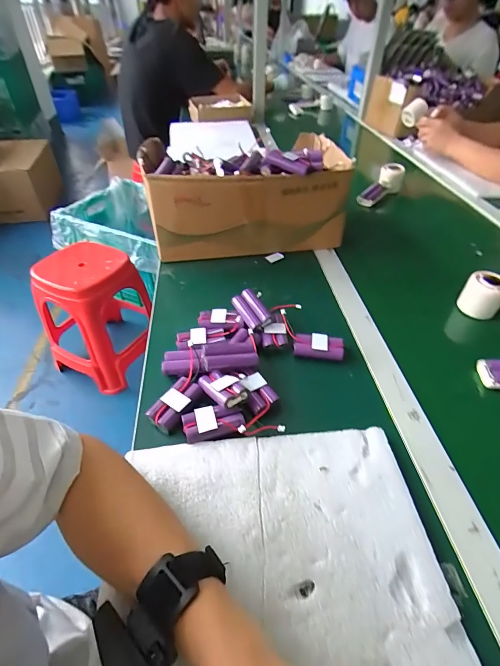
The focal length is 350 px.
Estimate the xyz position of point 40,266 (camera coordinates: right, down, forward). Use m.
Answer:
(-0.709, -0.226, 1.194)

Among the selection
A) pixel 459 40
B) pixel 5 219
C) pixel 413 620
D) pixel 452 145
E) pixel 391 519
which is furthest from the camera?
pixel 5 219

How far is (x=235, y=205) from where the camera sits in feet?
1.867

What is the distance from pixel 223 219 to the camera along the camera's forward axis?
590 millimetres

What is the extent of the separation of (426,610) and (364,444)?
0.466 feet

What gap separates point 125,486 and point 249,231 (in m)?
0.455

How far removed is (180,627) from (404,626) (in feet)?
0.571

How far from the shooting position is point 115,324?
1625 millimetres

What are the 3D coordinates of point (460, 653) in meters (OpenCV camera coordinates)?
(0.154, 0.234, 0.257)

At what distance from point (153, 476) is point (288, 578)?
156 mm

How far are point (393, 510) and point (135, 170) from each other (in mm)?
1985

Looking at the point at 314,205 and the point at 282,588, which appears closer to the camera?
the point at 282,588

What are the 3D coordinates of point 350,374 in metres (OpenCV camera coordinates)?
(0.131, 0.055, 0.460)

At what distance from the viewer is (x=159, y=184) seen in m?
0.550

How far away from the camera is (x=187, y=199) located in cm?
55.8

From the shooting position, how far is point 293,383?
0.454 meters

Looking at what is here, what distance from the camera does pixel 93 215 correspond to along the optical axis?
5.621 feet

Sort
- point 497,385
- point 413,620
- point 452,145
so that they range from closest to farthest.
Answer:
1. point 413,620
2. point 497,385
3. point 452,145

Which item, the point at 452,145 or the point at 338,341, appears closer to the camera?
the point at 338,341

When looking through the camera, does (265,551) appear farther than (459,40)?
No

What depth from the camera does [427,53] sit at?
1.322 meters

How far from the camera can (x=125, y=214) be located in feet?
6.025

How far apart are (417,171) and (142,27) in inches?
52.22
